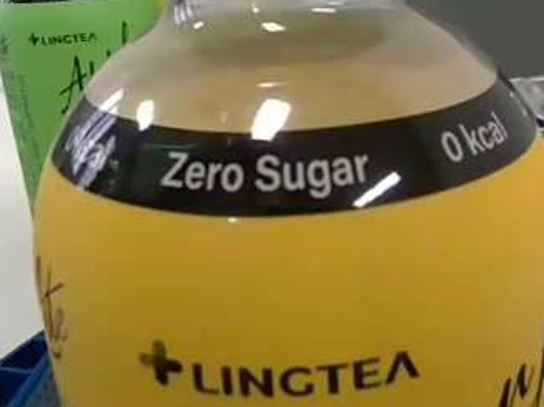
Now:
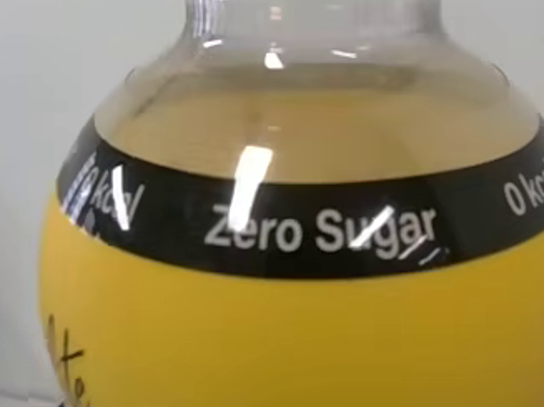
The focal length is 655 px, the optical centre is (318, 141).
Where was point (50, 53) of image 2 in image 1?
out of view
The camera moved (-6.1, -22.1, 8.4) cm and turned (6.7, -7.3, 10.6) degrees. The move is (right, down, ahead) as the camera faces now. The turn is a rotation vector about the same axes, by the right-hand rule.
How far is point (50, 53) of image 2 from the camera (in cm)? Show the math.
Match in image 1: out of view, so can't triangulate
Depth: about 56.8 cm
